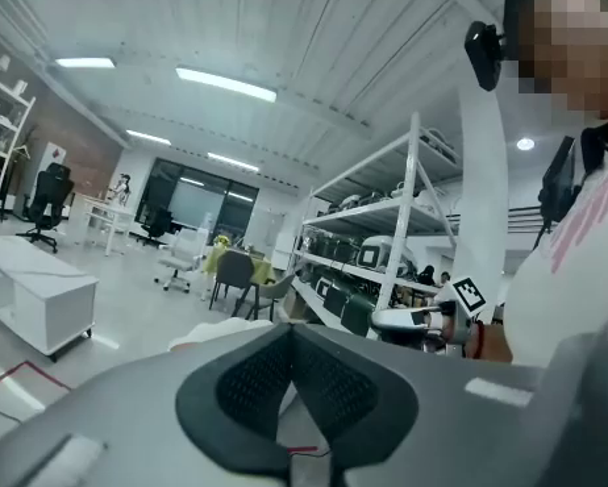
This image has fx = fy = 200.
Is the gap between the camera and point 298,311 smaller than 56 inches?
Nope.
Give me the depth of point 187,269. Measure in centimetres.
239.7 centimetres.
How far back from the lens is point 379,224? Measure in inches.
64.8 inches.
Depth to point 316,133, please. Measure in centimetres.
291.4 centimetres.
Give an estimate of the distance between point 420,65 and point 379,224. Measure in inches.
60.4 inches.
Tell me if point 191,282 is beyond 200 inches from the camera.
Nope.
